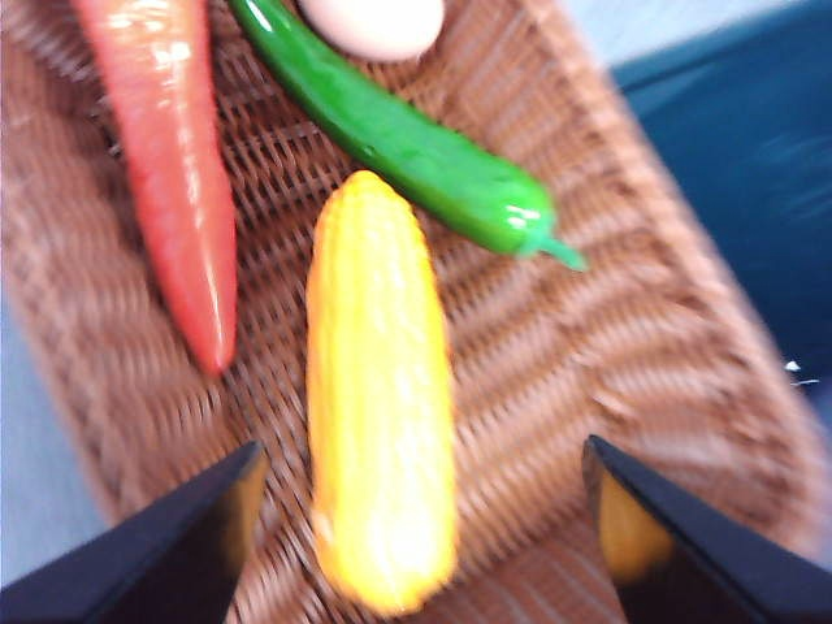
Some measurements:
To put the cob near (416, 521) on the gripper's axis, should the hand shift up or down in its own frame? down
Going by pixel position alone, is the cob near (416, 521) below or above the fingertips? below
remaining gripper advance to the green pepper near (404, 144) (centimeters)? 12.9 cm
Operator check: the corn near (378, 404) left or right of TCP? left
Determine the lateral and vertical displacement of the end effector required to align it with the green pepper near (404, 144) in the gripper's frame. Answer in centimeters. left by 0.9 cm, up by 5.2 cm
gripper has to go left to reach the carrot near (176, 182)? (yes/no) yes
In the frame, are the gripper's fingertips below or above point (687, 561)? above
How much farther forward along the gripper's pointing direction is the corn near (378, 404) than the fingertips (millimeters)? 54 mm
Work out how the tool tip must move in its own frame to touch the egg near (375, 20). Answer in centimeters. left by 2.1 cm, up by 9.7 cm, forward by 14.8 cm
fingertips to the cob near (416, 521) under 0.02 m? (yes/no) no
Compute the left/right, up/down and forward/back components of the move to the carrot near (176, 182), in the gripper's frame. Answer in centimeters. left by 8.5 cm, up by 4.2 cm, forward by 9.6 cm
